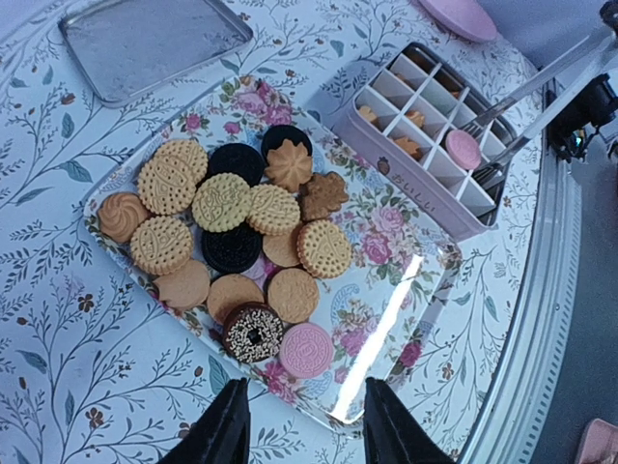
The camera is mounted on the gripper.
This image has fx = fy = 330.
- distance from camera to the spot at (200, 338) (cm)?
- 21.6 cm
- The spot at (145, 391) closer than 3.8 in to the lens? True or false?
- false
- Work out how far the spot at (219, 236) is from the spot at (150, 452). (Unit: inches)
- 7.1 in
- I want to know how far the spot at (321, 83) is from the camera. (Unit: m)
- 0.343 m
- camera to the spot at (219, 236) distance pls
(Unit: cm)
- 24.2 cm
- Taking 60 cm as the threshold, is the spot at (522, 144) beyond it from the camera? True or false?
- false
